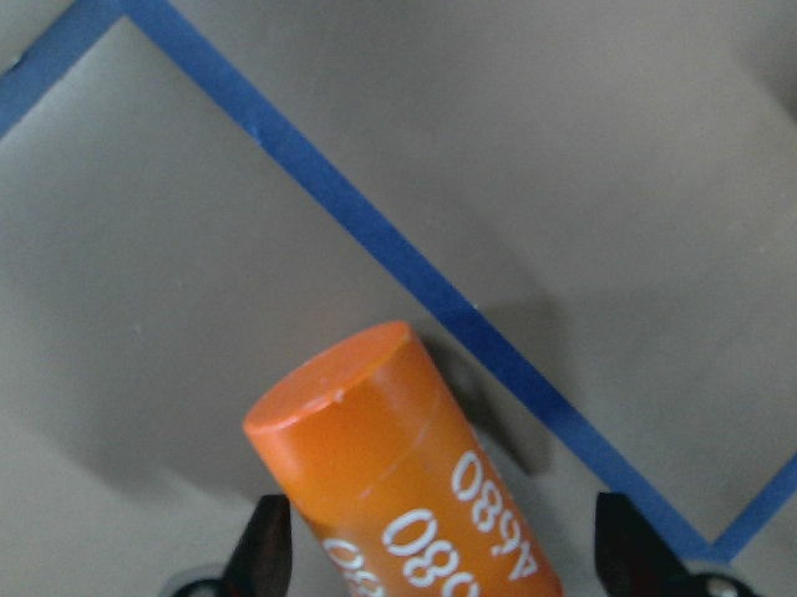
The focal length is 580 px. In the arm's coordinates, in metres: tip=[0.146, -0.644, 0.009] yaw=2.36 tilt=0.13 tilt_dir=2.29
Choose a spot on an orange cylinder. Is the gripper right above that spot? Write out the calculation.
Orange cylinder: at (399, 496)
Going straight down, the gripper lands at: (446, 507)
Offset right in the picture ≈ -0.018 m
Offset up in the picture ≈ 0.021 m
Picture right, in the arm's axes = (cos(yaw), sin(yaw)) = (cos(2.36), sin(2.36)) = (-0.710, 0.704)
Picture up, in the arm's axes = (-sin(yaw), cos(yaw)) = (-0.704, -0.710)
Move = offset right × picture right + offset up × picture up = -0.018 × (-0.710, 0.704) + 0.021 × (-0.704, -0.710) = (-0.002, -0.028) m
Target = tip + move = (0.146, -0.644) + (-0.002, -0.028) = (0.144, -0.672) m
Distance to move = √((-0.002)² + (-0.028)²) = 0.028 m
Lined up (within 0.02 m)? 0.028 ≥ 0.02, so no
